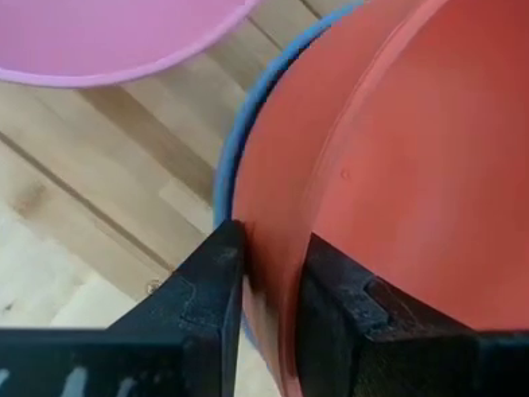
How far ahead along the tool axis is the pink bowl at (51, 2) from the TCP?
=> about 0.072 metres
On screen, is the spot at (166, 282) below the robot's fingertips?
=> yes
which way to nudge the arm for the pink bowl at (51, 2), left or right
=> left
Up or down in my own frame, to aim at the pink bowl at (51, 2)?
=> up
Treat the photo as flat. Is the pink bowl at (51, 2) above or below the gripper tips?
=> above
